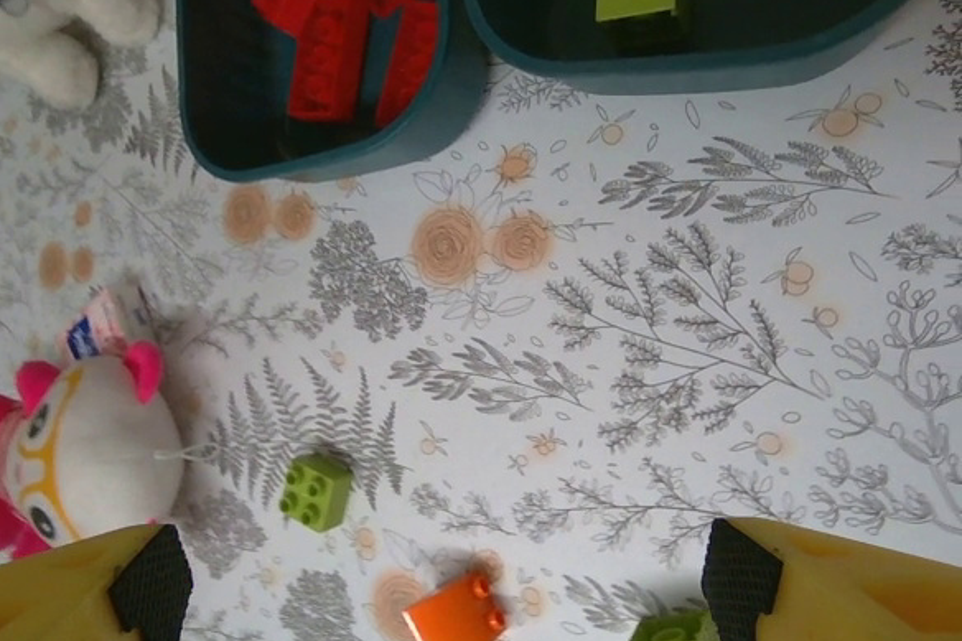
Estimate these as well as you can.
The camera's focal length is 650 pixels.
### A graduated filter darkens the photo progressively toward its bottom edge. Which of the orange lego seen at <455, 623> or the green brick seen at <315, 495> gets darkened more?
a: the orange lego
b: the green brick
a: the orange lego

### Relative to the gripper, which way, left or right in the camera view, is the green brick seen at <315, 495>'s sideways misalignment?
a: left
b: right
a: left

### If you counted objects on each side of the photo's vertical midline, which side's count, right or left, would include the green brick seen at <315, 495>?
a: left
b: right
a: left

